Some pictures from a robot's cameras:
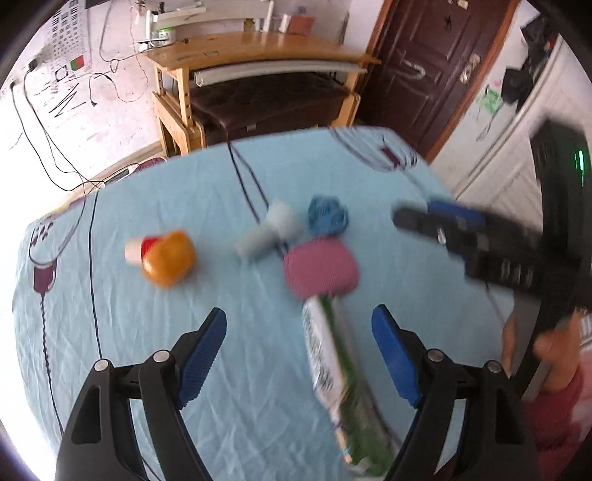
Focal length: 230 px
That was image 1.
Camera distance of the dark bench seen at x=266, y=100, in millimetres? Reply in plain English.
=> I'd estimate 811 mm.
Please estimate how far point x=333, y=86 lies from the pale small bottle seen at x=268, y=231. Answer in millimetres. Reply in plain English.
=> Looks like 1313 mm.
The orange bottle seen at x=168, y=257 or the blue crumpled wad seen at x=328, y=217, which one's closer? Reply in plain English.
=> The orange bottle sits closer.
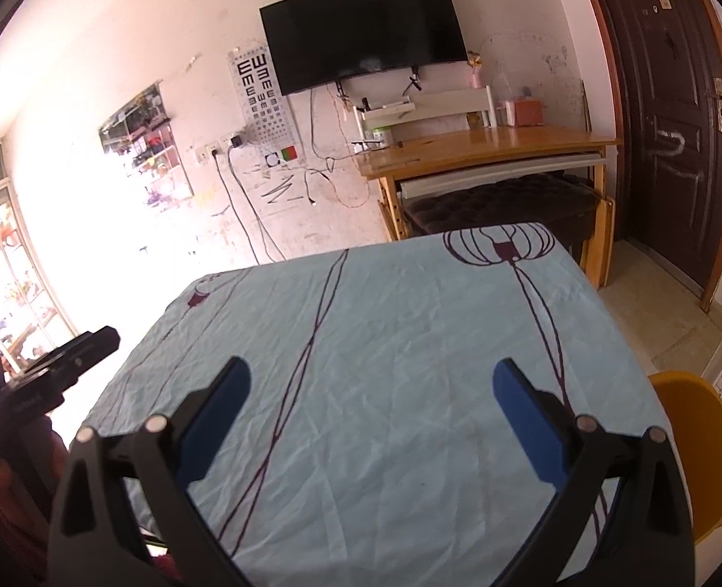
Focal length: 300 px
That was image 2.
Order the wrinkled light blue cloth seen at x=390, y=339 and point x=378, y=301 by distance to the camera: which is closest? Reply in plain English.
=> The wrinkled light blue cloth seen at x=390, y=339.
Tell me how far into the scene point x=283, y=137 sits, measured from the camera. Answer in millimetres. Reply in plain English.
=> It's about 1354 mm away.
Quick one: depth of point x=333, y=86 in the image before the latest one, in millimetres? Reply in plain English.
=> Its depth is about 1046 mm.
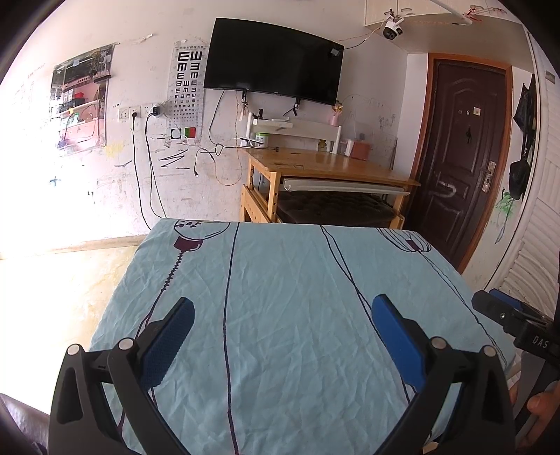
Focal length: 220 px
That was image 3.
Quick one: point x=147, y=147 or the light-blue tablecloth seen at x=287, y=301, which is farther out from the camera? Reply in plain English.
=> Point x=147, y=147 is the farther one.
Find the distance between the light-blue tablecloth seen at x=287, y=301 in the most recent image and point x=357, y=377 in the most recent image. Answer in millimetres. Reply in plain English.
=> About 118 mm.
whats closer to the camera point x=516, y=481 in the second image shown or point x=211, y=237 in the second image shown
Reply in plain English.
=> It's point x=516, y=481 in the second image shown.
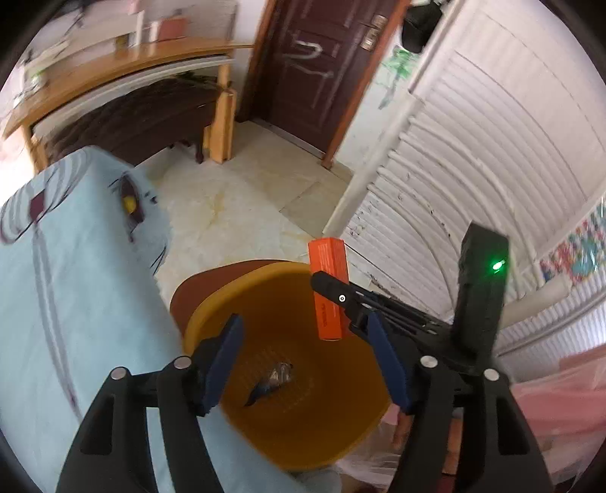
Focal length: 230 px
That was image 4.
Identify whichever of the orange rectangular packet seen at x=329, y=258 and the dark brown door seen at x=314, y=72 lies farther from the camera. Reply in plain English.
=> The more distant is the dark brown door.
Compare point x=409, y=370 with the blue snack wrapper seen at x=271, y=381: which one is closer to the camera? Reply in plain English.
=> Point x=409, y=370 is nearer the lens.
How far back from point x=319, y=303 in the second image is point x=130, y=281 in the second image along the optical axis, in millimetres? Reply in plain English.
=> Just about 1452 mm.
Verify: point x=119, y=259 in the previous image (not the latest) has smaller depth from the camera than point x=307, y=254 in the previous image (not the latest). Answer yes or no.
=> No.
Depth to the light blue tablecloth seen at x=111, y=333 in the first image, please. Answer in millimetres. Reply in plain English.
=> Maybe 116 mm.
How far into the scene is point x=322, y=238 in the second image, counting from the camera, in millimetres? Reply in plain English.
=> That's 1655 mm.
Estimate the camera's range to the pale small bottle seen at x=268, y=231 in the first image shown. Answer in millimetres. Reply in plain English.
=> I'd say 158 mm.
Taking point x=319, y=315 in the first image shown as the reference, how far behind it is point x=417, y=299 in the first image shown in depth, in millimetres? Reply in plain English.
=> Estimated 47 mm.
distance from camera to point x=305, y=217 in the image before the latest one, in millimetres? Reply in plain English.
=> It's roughly 1096 mm from the lens.
